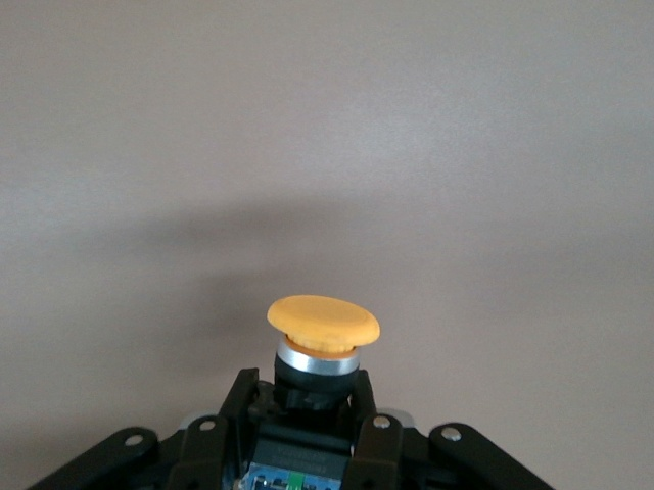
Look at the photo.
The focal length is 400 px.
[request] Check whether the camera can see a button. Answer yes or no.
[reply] yes
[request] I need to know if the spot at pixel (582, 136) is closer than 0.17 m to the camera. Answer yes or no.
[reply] no
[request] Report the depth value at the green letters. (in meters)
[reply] I can't find the green letters in this picture.
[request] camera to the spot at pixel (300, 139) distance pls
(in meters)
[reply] Somewhere near 0.309 m.
